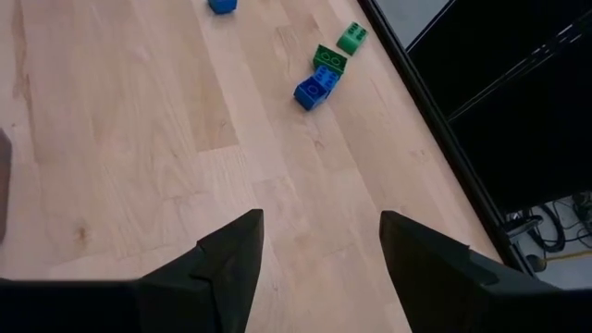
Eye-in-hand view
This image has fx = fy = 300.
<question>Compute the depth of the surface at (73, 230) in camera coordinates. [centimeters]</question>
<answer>Roughly 26.1 centimeters from the viewpoint.</answer>
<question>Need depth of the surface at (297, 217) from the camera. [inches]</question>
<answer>The camera is 13.2 inches from the surface at (297, 217).</answer>
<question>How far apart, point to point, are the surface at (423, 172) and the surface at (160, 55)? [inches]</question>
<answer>Roughly 14.9 inches.</answer>
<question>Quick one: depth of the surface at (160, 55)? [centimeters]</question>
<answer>Somewhere near 36.3 centimeters.</answer>
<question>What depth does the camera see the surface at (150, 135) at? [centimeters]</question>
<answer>Somewhere near 31.8 centimeters.</answer>
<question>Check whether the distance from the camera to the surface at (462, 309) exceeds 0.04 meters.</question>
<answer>Yes.</answer>
